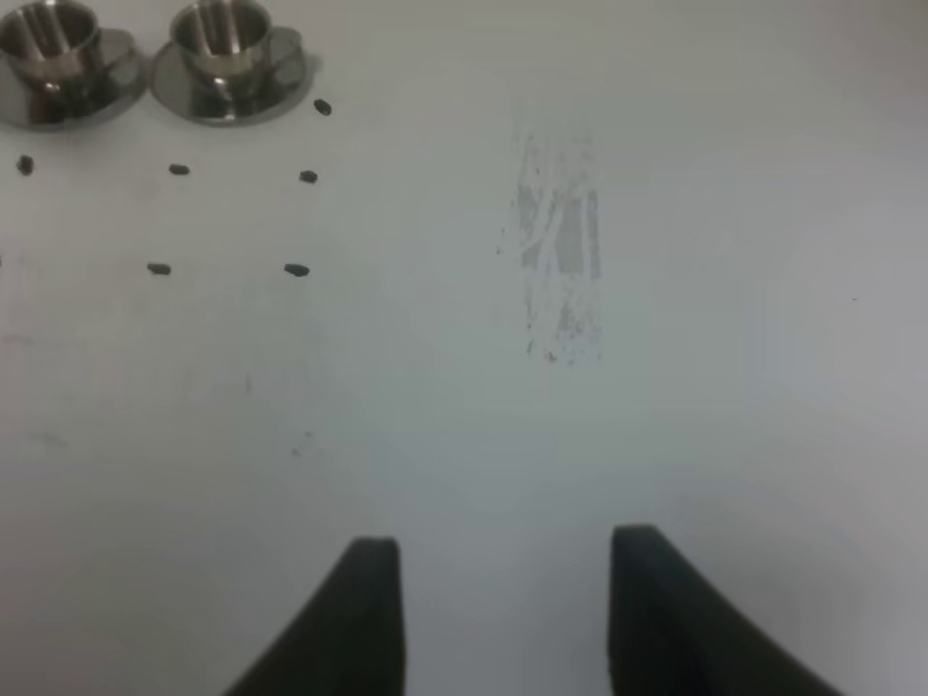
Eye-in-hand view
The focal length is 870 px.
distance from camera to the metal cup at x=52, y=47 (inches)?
21
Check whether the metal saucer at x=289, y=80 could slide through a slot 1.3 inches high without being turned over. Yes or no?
yes
